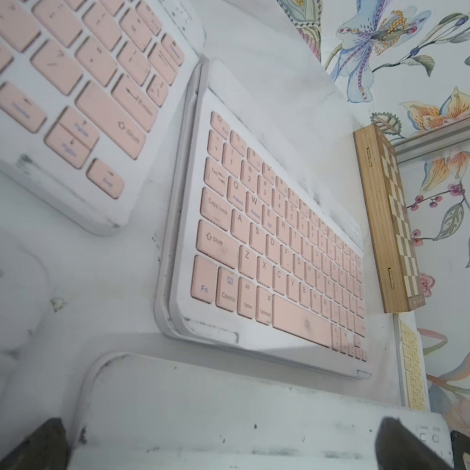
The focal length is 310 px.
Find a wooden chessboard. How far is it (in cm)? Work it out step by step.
Pixel: (382, 186)
Edge pixels: (371, 125), (405, 310)
Size in the image = √((405 − 371)² + (310 − 125)²) = 188 px
Physical size ≈ 23.7 cm
Depth = focal length × physical size ÷ size in the image = 310 × 23.7 ÷ 188 = 39.1 cm
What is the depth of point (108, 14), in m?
0.13
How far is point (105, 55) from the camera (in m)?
0.13
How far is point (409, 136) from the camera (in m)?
0.63
